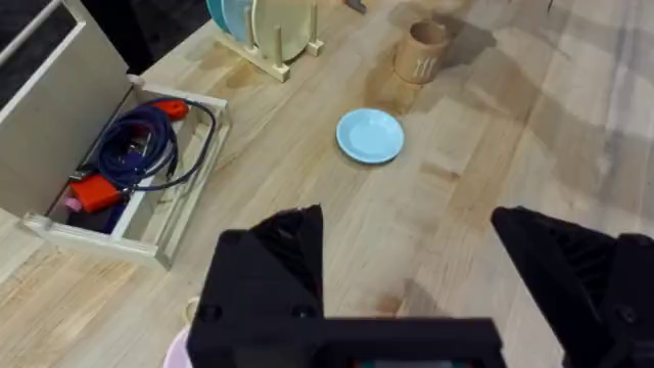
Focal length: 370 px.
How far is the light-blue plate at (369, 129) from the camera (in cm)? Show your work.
True size ~ 7.9 cm
Edge pixels: (336, 135), (404, 135)
Size in pixels = 404 - 336 = 68 px
Depth = focal length * true size / size in pixels = 370 * 7.9 / 68 = 43.0 cm
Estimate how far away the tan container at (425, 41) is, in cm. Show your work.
True size ~ 5.5 cm
Edge pixels: (401, 42), (441, 60)
Size in pixels = sqrt((441 - 401)**2 + (60 - 42)**2) = 44 px
Depth = focal length * true size / size in pixels = 370 * 5.5 / 44 = 46.2 cm
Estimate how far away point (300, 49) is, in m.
0.498
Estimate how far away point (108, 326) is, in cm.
32.1
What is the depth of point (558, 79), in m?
0.521
